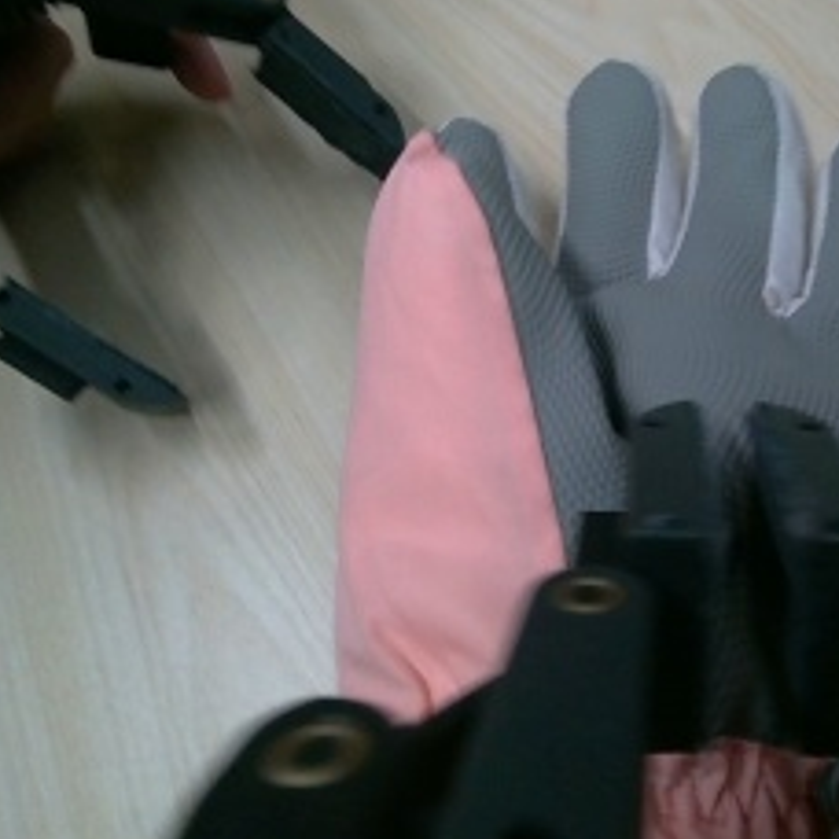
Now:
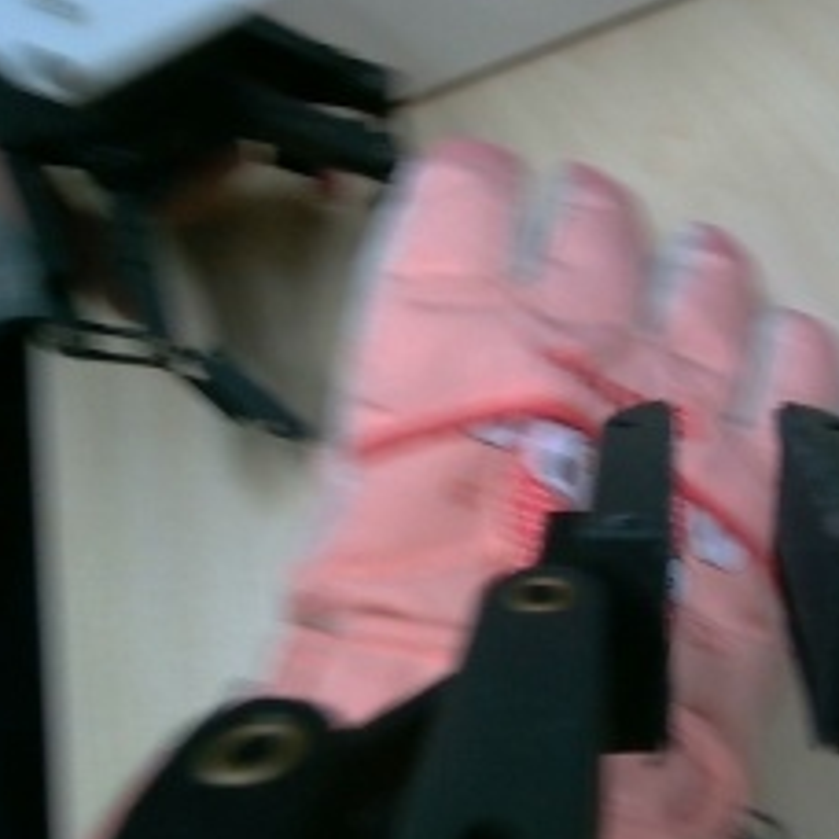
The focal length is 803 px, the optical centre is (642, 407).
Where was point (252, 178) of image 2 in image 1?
[62, 89]
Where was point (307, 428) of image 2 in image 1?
[183, 380]
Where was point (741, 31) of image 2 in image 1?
out of view
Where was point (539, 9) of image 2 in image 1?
out of view
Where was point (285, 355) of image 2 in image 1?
[139, 295]
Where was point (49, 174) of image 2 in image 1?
out of view
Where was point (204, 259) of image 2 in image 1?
[10, 194]
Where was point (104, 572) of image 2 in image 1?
out of view
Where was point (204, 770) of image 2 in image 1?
on the gripper
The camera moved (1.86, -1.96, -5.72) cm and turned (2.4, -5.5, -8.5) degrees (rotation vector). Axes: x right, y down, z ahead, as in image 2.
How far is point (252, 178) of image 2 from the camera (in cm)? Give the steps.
In image 1: (62, 89)
Lens distortion: small
With the camera's turn undone = (62, 89) rotated by (-2.4, 5.5, 8.5) degrees = (226, 74)
Disparity in y = 74 − 178 = -104 px
Pixels from centre = 74 − 407 = -333 px
Depth = (focal length × move down − pixels from centre × move ahead) / disparity = (803 × (-1.96) − (-333) × (-5.72)) / (-104) = (-1573.88 − 1904.76) / (-104) = -3478.64 / (-104) = 33.4 cm
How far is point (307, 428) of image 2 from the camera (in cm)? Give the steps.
In image 1: (183, 380)
Lens distortion: small
With the camera's turn undone = (183, 380) rotated by (-2.4, 5.5, 8.5) degrees = (287, 355)
Disparity in y = 355 − 428 = -73 px
Pixels from centre = 355 − 407 = -52 px
Depth = (focal length × move down − pixels from centre × move ahead) / disparity = (803 × (-1.96) − (-52) × (-5.72)) / (-73) = (-1573.88 − 297.44) / (-73) = -1871.32 / (-73) = 25.6 cm
